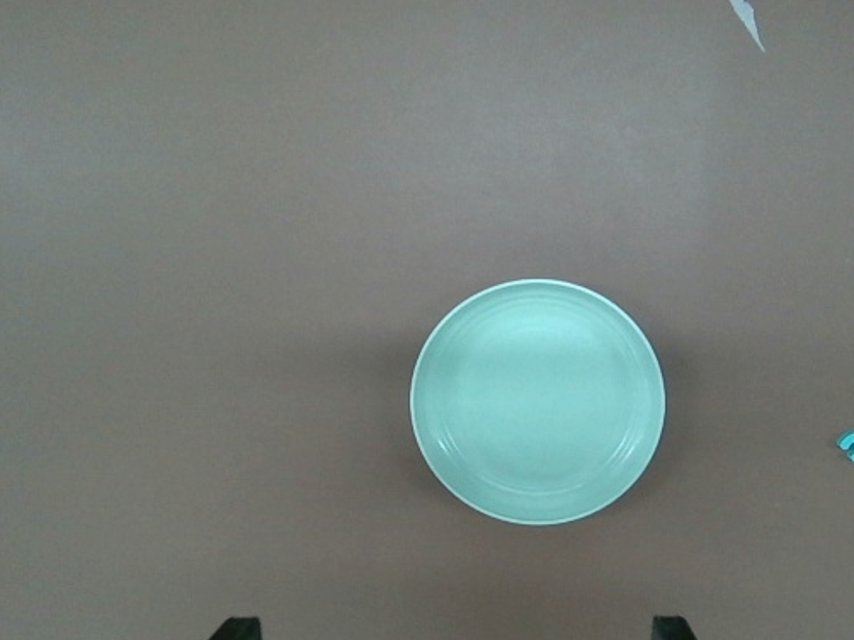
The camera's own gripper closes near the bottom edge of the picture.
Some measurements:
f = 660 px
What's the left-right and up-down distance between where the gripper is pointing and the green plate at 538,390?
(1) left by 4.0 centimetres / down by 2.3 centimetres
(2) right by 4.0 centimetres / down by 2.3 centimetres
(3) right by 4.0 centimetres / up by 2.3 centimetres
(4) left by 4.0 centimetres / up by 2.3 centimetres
(3) right by 4.0 centimetres / up by 2.3 centimetres
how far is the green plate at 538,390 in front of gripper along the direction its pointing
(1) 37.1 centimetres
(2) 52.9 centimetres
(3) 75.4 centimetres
(1) 37.1 centimetres
